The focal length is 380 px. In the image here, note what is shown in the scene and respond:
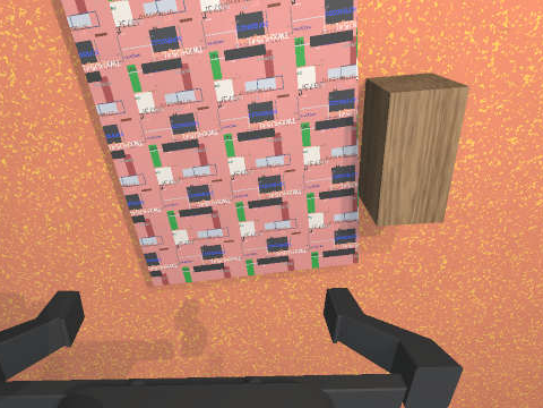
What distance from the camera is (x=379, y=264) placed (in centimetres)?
32.9

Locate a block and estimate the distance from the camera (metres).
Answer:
[410, 146], 0.229 metres

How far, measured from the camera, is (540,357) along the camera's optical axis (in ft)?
1.29

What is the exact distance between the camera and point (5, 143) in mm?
258

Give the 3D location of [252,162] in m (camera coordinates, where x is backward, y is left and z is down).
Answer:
(-0.260, 0.013, -0.028)

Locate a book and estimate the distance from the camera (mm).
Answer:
[229, 129], 248 mm

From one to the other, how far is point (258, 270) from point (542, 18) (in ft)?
0.81

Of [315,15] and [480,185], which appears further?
[480,185]

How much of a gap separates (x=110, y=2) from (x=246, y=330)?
28.4 cm

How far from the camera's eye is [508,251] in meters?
0.33

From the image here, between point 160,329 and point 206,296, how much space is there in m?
0.06

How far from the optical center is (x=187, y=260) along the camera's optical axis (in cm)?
29.4

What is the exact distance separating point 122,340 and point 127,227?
0.425ft

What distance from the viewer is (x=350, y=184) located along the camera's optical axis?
0.27 m

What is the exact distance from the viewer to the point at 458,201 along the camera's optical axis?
304 millimetres

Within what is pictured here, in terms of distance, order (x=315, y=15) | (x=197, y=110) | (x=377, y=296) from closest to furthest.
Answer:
(x=315, y=15), (x=197, y=110), (x=377, y=296)

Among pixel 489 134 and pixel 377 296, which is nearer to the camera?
pixel 489 134

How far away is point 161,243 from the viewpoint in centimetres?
28.5

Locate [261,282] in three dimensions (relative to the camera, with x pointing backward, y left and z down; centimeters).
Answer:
(-33.1, 0.9, 6.9)
